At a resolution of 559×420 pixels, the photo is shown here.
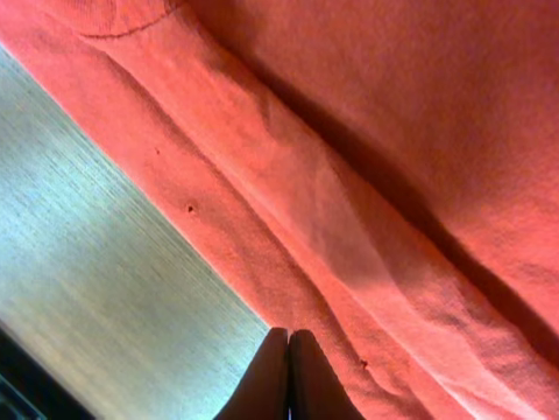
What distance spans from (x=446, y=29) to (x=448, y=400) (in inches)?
3.85

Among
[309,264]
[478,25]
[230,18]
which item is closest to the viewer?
[478,25]

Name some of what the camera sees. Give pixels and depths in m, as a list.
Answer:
- shirt [409,233]: 0.086 m

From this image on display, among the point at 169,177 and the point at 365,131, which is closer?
the point at 365,131

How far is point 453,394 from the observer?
101mm

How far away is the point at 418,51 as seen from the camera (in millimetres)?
69

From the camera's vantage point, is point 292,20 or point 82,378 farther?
point 82,378

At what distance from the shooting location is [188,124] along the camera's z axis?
0.328 feet

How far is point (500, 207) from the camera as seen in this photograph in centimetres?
7.5

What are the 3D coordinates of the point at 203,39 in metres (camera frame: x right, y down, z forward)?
(-0.017, -0.039, 0.086)

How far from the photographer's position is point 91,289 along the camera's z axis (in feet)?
0.648

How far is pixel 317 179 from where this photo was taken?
0.290 ft

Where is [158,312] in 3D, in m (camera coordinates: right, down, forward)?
(-0.056, 0.047, 0.176)

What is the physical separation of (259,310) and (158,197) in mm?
47

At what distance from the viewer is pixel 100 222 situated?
0.534 ft

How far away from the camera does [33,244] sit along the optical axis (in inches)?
8.03

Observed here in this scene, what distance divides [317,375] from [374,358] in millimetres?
51

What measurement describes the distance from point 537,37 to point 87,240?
179 mm
